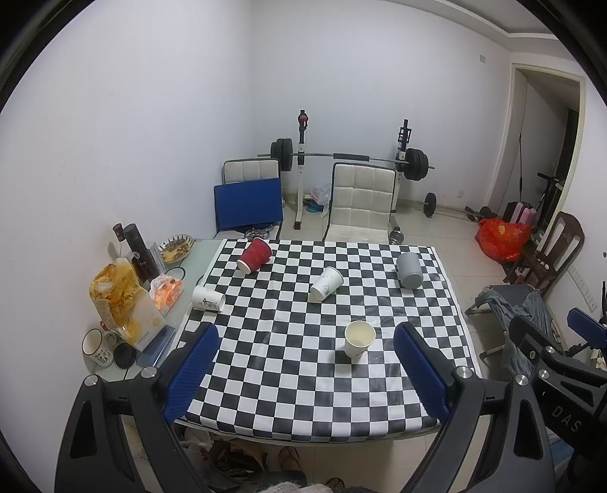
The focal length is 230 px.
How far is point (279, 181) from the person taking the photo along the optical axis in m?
1.48

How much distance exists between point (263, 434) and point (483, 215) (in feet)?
10.60

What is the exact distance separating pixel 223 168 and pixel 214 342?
161.8 cm

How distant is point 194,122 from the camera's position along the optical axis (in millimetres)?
999

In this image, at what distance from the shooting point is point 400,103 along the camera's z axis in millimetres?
1891

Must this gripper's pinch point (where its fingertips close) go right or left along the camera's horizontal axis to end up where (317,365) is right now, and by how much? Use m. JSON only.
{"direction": "right", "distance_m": 0.033}

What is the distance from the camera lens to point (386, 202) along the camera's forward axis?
1.41 m

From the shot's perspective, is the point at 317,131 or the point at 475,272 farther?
the point at 317,131

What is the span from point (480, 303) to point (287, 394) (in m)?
1.47

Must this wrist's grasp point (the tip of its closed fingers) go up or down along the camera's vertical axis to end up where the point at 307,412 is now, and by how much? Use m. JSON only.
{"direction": "down", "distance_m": 0.320}

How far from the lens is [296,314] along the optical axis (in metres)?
0.67

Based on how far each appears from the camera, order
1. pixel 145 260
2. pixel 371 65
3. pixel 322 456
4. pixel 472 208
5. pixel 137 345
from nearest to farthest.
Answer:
pixel 137 345 → pixel 145 260 → pixel 322 456 → pixel 371 65 → pixel 472 208

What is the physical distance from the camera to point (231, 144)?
1.57 meters

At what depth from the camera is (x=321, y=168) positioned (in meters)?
2.40

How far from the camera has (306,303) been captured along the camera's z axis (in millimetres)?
700

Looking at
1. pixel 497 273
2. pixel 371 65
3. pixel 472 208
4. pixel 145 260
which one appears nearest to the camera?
pixel 145 260

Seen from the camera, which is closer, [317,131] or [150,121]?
[150,121]

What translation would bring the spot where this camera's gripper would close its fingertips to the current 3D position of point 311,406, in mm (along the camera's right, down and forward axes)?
(16, 310, 332)

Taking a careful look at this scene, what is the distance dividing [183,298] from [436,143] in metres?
2.78

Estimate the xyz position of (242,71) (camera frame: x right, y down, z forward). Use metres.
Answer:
(-0.536, -1.597, 1.471)

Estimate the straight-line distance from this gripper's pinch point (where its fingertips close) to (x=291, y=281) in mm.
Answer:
639

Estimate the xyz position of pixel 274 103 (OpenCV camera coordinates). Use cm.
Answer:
(-30.8, -156.3, 198.0)

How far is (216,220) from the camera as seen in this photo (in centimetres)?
148.6

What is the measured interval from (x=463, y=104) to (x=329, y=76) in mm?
1559

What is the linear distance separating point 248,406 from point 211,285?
0.43 m

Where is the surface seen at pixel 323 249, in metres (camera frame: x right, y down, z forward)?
(0.071, -0.031, 0.894)
